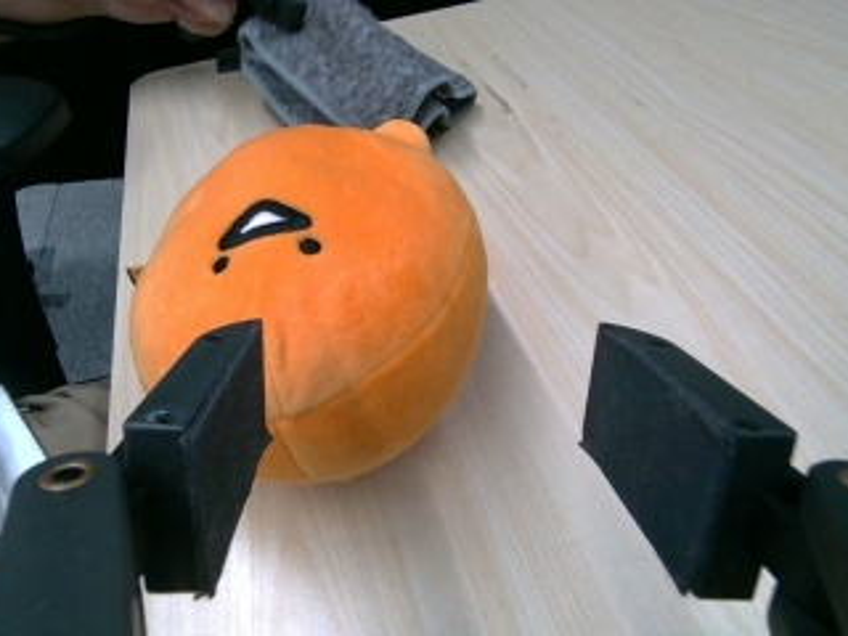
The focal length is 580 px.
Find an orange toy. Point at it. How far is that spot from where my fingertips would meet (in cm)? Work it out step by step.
Where the fingertips would meet: pixel (416, 351), depth ~ 11.2 cm
Orange toy: pixel (321, 242), depth ~ 16.2 cm
Forward = object depth - fingertip depth = 16.2 - 11.2 = 5.0 cm
Right of the fingertips ~ -2.3 cm
Down from the fingertips ~ -2.8 cm
Straight-line distance = sqrt(forward**2 + right**2 + down**2) = sqrt(5.0**2 + (-2.3)**2 + (-2.8)**2) = 6.2 cm
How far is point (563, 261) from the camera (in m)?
0.291
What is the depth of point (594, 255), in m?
0.290
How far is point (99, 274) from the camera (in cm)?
138.0
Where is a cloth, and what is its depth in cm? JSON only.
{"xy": [337, 72], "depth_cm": 36.4}
